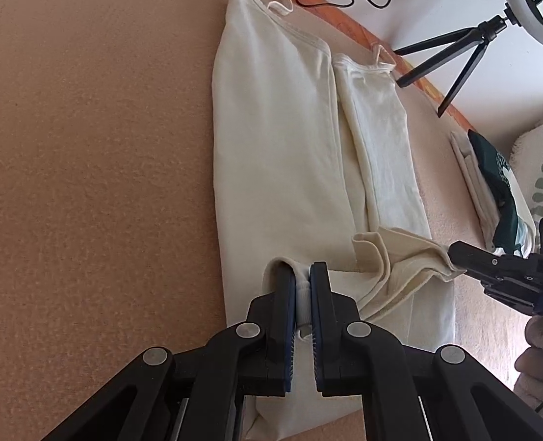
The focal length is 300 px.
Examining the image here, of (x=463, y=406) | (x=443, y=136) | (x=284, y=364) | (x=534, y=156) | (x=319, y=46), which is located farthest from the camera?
(x=534, y=156)

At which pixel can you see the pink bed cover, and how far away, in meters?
(63, 161), 0.114 meters

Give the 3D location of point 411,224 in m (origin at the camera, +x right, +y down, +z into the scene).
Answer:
(0.119, 0.005, 0.238)

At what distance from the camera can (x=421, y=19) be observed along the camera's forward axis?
0.38m

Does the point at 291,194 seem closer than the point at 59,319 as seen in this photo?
No

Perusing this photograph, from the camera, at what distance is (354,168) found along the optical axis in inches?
8.50

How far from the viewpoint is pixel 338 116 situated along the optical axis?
22.9 cm

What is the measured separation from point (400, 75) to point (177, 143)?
39.7 cm

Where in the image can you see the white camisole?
(279,141)

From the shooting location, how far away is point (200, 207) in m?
0.15

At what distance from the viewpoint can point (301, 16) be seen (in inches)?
11.09

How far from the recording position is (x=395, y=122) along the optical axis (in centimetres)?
26.9

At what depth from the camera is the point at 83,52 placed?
13.2 centimetres

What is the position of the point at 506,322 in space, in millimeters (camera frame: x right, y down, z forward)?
(352, 169, 339)

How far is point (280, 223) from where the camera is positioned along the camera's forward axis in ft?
0.53

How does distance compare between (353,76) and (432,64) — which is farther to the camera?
(432,64)

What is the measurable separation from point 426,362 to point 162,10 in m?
0.26

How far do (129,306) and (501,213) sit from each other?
44.7 centimetres

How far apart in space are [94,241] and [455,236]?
1.132ft
